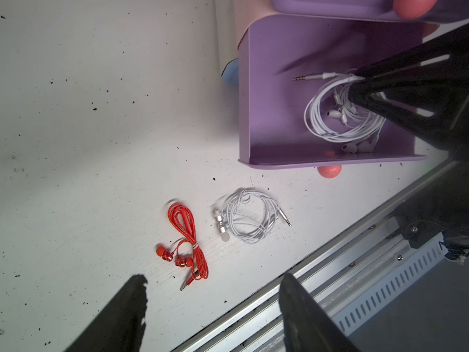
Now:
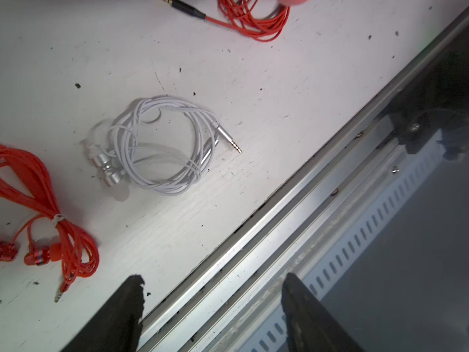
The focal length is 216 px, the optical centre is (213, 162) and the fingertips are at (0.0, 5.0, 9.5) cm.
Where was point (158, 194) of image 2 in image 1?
[241, 241]
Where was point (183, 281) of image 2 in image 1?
[245, 300]
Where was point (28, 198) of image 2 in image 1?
[185, 231]
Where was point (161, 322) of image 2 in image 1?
[226, 324]
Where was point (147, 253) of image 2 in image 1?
[229, 275]
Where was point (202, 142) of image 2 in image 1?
[269, 216]
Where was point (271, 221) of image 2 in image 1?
[304, 274]
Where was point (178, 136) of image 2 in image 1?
[256, 210]
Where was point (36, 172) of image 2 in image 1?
[190, 219]
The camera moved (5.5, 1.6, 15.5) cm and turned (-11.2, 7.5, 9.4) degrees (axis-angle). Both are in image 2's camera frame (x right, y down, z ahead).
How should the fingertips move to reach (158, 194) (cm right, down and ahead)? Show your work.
In image 1: (241, 241)
Lens distortion: small
With the camera's turn undone = (241, 241) rotated by (11.2, -7.5, -9.4) degrees = (220, 192)
Parallax in x = 220 - 158 = 62 px
Pixels from centre = 220 - 213 = 7 px
Depth = (focal length * move right - pixels from centre * move ahead) / parallax = (216 * 5.5 - 7 * 15.5) / 62 = (1188 - 108.5) / 62 = 1079.5 / 62 = 17.4 cm
Right of the camera: about -4.4 cm
Down from the camera: about 2.4 cm
Offset = (right, down, depth) - fingertips = (-4.4, 2.4, 17.4) - (0.0, 5.0, 9.5) = (-4.4, -2.6, 7.9) cm
Is that point where the fingertips would close? no
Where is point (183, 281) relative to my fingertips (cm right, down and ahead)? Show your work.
In image 1: (245, 300)
Lens distortion: small
With the camera's turn undone = (245, 300) rotated by (11.2, -7.5, -9.4) degrees = (231, 241)
Parallax in x = 231 - 183 = 48 px
Pixels from centre = 231 - 213 = 18 px
Depth = (focal length * move right - pixels from centre * move ahead) / parallax = (216 * 5.5 - 18 * 15.5) / 48 = (1188 - 279) / 48 = 909 / 48 = 18.9 cm
Right of the camera: about -2.6 cm
Down from the camera: about 9.7 cm
Offset = (right, down, depth) - fingertips = (-2.6, 9.7, 18.9) - (0.0, 5.0, 9.5) = (-2.6, 4.7, 9.4) cm
Is that point where the fingertips would close? no
